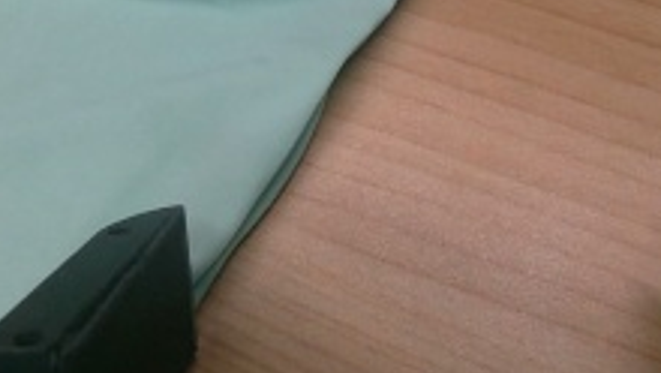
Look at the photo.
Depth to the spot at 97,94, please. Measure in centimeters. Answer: 13.0 cm
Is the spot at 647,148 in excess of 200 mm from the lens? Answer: Nope
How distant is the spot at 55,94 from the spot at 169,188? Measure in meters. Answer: 0.033 m
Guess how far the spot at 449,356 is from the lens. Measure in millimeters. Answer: 101 mm
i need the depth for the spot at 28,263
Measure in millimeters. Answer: 113 mm
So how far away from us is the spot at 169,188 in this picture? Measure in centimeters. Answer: 11.8 cm
